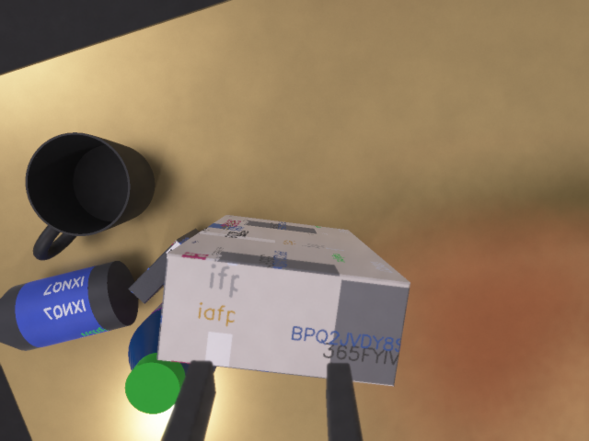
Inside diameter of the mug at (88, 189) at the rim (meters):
0.07 meters
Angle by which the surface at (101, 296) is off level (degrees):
13°
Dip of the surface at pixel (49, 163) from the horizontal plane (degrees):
88°
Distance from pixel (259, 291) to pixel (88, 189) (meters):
0.24 meters
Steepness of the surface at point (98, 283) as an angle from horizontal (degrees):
36°
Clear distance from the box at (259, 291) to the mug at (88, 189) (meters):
0.06 meters
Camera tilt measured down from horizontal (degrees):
84°
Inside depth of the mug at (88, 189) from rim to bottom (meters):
0.06 meters
